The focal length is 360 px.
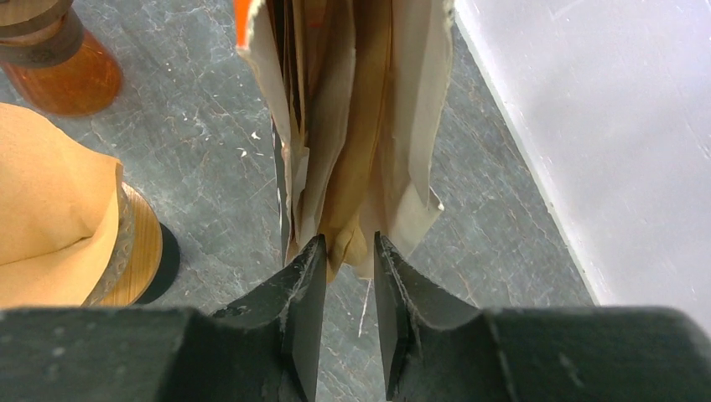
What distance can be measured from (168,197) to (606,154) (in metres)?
0.521

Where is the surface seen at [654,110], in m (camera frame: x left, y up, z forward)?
(-0.331, 0.101, 0.396)

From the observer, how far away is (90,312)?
34 mm

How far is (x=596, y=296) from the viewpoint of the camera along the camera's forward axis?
51.6 cm

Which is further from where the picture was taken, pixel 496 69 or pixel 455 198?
pixel 496 69

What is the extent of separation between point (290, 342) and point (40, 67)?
0.362 metres

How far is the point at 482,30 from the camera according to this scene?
0.546 m

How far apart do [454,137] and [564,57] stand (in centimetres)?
16.7

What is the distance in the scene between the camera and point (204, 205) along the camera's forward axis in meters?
0.383

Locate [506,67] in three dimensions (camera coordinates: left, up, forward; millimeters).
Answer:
(-225, 200, 533)

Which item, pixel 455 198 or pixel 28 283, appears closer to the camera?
pixel 28 283

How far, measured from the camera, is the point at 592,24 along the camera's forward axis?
42.0cm

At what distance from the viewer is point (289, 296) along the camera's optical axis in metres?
0.086

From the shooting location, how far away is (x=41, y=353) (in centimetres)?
3.2

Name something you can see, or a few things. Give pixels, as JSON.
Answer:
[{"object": "tan filters", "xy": [352, 126]}]

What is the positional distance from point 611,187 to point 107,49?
61.8 cm

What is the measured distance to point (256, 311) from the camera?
7.5cm

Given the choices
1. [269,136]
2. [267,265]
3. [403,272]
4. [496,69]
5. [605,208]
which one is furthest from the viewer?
[496,69]
